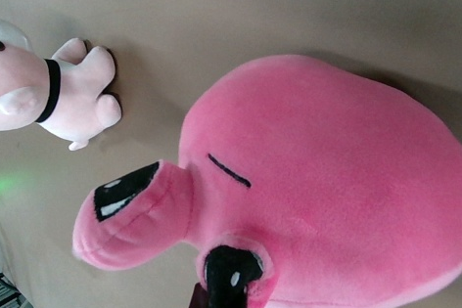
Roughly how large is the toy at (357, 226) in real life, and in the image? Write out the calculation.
True size: about 16.4 cm
Edges: (179, 148), (461, 272)
Size in pixels = sqrt((461 - 179)^2 + (272 - 148)^2) = 308 px
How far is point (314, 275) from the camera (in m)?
0.171
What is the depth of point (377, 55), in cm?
27.4
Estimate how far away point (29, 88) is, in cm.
34.7
